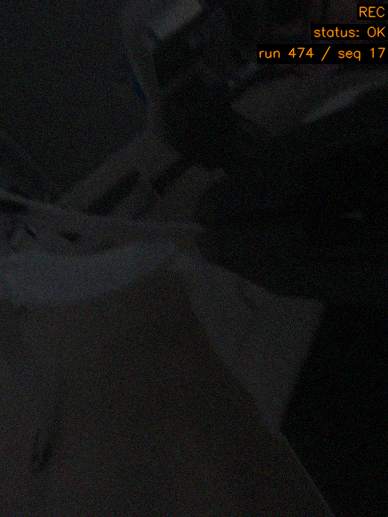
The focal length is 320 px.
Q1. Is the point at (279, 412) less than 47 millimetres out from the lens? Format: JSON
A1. {"answer": false}

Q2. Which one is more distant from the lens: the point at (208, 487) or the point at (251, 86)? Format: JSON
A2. {"answer": "point at (251, 86)"}

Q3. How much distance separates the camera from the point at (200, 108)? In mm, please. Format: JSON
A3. {"answer_mm": 207}

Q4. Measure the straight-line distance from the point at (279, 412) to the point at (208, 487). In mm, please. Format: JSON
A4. {"answer_mm": 47}

